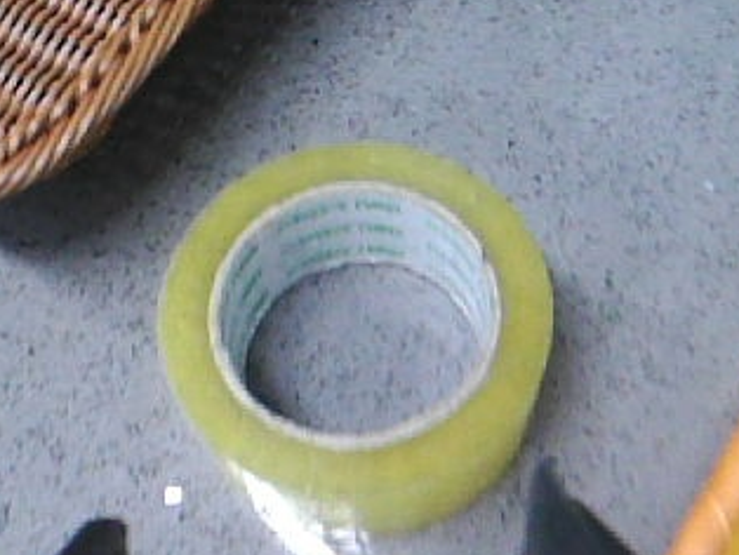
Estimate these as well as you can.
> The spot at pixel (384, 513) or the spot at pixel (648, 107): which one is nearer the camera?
spot at pixel (384, 513)
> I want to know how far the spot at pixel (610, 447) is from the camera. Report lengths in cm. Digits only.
35.3
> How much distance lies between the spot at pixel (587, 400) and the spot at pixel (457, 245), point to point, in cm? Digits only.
6.5
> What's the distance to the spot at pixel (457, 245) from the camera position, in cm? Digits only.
34.2
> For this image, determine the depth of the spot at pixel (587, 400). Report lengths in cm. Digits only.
36.0
